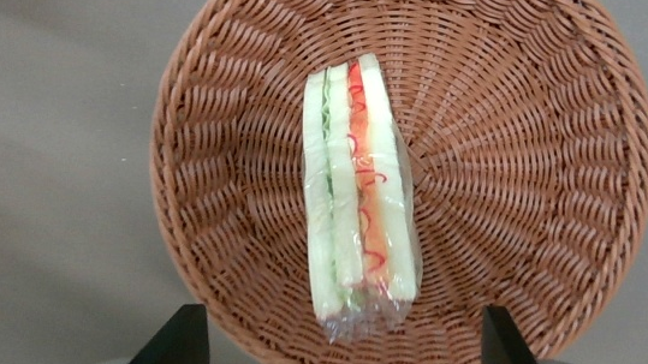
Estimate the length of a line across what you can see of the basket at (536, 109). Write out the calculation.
Real size ≈ 29.1 cm
Edge pixels: (177, 265), (628, 47)
Apparent size = sqrt((628 - 177)^2 + (265 - 47)^2) = 501 px
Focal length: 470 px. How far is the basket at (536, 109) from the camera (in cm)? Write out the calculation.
Distance from the camera = focal length * real size / apparent size = 470 * 29.1 / 501 = 27.3 cm
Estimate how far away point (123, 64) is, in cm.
31.9
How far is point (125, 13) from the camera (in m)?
0.313
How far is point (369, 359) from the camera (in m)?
0.311
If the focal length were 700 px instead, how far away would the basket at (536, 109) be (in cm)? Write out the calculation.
Distance from the camera = focal length * real size / apparent size = 700 * 29.1 / 501 = 40.7 cm
